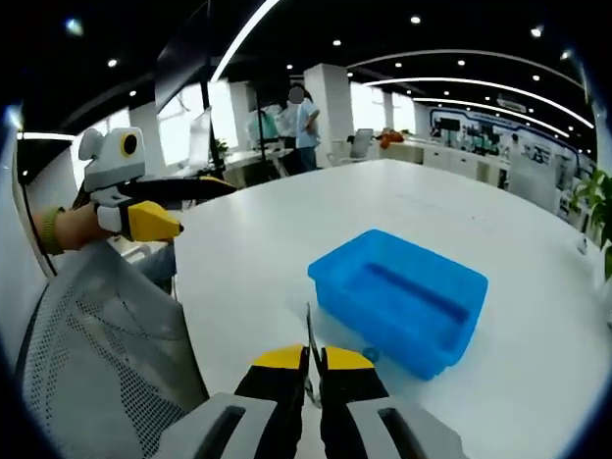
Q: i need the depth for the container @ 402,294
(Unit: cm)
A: I'd estimate 22.2 cm.
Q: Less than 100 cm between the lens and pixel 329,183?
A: yes
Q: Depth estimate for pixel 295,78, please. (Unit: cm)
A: 370.4 cm, roughly.
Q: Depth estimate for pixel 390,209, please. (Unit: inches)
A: About 18.0 in.
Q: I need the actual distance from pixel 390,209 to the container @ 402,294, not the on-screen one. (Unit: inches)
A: Around 11.0 in.
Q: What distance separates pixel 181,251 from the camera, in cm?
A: Maybe 37.2 cm.
